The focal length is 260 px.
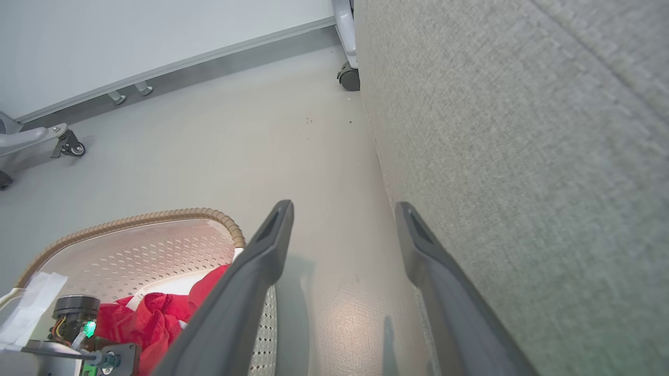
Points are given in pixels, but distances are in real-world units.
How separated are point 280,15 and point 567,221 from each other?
695 millimetres

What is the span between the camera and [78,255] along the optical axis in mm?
315

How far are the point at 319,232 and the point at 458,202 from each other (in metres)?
0.311

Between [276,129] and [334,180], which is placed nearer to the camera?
[334,180]

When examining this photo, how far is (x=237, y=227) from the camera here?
10.51 inches

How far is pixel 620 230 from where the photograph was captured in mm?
61

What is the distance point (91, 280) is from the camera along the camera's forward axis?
337 millimetres

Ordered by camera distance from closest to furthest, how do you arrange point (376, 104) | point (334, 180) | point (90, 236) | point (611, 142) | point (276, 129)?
point (611, 142)
point (376, 104)
point (90, 236)
point (334, 180)
point (276, 129)

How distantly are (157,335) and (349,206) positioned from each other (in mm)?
321

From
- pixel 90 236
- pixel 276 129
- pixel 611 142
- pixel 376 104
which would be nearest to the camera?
pixel 611 142

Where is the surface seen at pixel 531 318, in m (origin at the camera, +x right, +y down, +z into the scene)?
(0.065, 0.043, 0.082)

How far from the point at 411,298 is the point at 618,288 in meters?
0.303

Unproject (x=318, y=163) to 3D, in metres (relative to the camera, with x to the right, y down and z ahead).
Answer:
(-0.030, -0.044, 0.484)

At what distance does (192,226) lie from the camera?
0.307 meters

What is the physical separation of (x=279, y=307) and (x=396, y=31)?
1.174 ft

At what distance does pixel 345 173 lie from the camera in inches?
18.13

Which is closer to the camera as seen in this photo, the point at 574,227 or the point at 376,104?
the point at 574,227

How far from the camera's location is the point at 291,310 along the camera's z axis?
358 mm

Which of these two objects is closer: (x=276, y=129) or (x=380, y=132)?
(x=380, y=132)

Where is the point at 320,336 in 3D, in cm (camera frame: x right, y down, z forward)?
(-1.8, 19.7, 33.5)

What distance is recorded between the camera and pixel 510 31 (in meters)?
0.093

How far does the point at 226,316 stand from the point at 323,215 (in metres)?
0.363

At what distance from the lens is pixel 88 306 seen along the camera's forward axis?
0.280 meters
